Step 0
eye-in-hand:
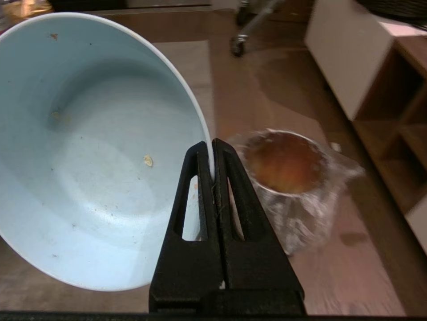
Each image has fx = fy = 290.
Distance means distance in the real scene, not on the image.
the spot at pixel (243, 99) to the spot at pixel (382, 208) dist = 69.7 cm
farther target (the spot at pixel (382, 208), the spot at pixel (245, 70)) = the spot at pixel (245, 70)
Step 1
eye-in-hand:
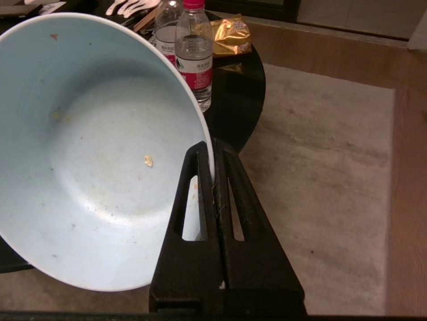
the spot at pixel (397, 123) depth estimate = 122.8 cm
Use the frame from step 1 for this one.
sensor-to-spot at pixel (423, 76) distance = 143.9 cm
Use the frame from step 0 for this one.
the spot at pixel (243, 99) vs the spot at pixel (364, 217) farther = the spot at pixel (243, 99)
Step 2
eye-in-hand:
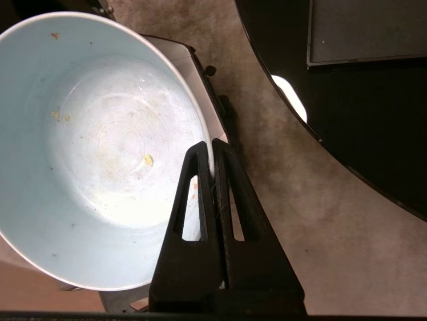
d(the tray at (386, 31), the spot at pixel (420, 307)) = 70.8 cm
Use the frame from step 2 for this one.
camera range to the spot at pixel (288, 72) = 40.4 cm
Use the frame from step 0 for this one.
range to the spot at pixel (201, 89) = 138.1 cm
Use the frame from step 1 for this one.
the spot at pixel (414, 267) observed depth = 85.5 cm
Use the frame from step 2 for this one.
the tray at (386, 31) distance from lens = 35.6 cm
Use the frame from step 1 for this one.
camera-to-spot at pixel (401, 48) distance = 160.7 cm
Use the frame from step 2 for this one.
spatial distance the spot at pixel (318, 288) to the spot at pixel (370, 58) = 65.5 cm
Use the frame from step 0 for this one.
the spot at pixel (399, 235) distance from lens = 95.2 cm
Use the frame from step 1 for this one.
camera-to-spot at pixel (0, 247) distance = 37.5 cm
